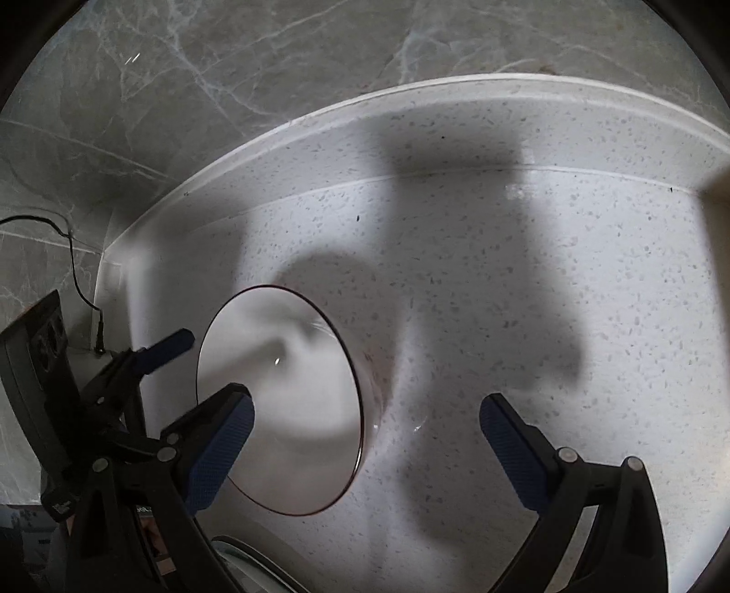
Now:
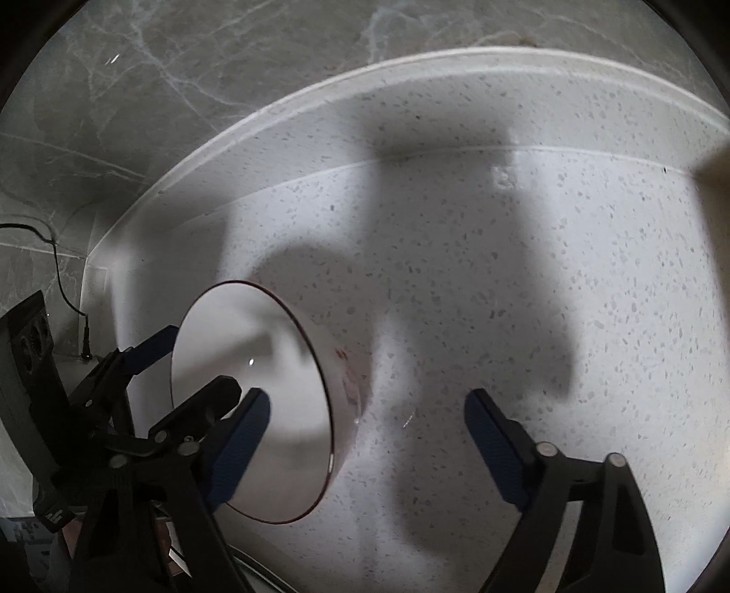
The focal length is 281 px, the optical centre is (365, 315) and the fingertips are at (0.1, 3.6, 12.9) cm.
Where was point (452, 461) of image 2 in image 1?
[464, 461]
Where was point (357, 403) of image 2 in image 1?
[380, 404]
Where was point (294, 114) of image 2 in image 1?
[327, 128]
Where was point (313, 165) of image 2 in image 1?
[340, 177]
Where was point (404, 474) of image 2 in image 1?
[418, 472]
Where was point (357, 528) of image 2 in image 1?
[369, 524]
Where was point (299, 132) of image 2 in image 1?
[330, 145]
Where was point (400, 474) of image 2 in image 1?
[415, 472]
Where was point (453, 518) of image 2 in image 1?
[462, 515]
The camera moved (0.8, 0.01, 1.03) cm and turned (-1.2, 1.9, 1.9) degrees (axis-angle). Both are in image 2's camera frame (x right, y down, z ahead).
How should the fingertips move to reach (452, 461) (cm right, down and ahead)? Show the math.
In image 1: (464, 461)
Lens distortion: too large to triangulate
Depth ≈ 12.7 cm
Right of the camera ≈ 4.5 cm
Down from the camera ≈ 7.6 cm
From the fingertips = (right, down, depth) − fingertips = (4.5, 7.6, 12.7) − (0.1, 3.6, 12.9) = (4.4, 4.0, -0.2) cm
Between the fingers? no
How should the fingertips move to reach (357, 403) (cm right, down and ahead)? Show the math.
In image 1: (380, 404)
Lens distortion: too large to triangulate
Depth ≈ 13.9 cm
Right of the camera = (x − centre x) × depth ÷ focal length = (357 − 365) × 13.9 ÷ 281 = -0.4 cm
Down from the camera = (y − centre y) × depth ÷ focal length = (403 − 315) × 13.9 ÷ 281 = 4.4 cm
From the fingertips = (right, down, depth) − fingertips = (-0.4, 4.4, 13.9) − (0.1, 3.6, 12.9) = (-0.5, 0.8, 1.0) cm
Between the fingers? maybe
